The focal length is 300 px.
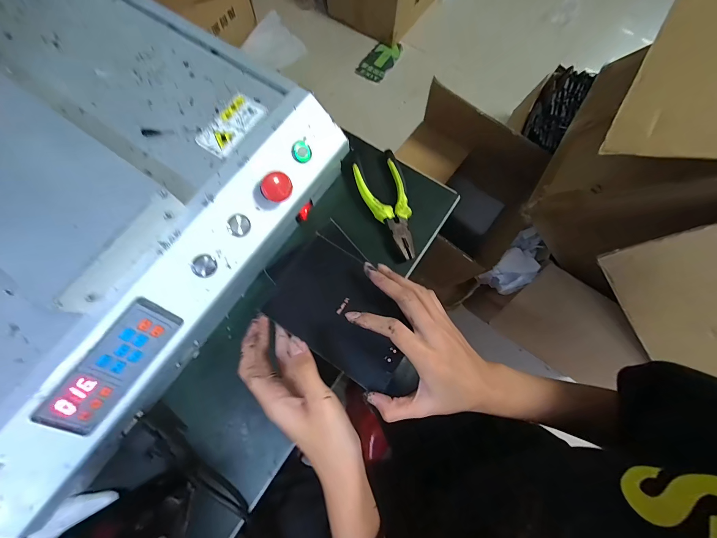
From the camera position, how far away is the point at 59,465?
0.803 feet

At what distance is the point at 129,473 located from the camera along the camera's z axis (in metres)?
0.315

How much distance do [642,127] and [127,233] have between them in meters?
0.593

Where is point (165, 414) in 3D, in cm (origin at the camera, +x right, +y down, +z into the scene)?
(-21.4, 16.2, 33.6)

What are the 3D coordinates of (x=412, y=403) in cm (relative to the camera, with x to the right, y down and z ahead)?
(4.9, 12.0, 27.1)

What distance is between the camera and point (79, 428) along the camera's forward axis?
248 millimetres

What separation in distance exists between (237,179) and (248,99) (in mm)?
88

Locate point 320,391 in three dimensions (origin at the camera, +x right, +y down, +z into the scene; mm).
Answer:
(-30, 98, 243)

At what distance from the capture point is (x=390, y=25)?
54.14 inches

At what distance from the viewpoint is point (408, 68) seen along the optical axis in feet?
4.737

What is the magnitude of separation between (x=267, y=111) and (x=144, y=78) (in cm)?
13.8

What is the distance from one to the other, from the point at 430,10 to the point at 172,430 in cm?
192.4

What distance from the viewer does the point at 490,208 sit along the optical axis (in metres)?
0.840

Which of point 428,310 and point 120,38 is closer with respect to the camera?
point 428,310

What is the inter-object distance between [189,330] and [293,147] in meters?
0.205

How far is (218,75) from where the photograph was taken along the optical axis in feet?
1.040

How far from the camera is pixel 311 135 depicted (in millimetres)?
316

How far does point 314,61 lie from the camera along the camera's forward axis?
145.4cm

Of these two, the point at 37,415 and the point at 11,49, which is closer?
the point at 37,415

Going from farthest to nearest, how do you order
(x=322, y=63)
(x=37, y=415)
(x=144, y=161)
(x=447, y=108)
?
1. (x=322, y=63)
2. (x=447, y=108)
3. (x=144, y=161)
4. (x=37, y=415)

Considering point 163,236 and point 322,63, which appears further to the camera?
point 322,63

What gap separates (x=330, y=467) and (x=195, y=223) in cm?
23.9

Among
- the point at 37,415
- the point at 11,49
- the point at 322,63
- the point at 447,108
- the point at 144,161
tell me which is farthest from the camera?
the point at 322,63
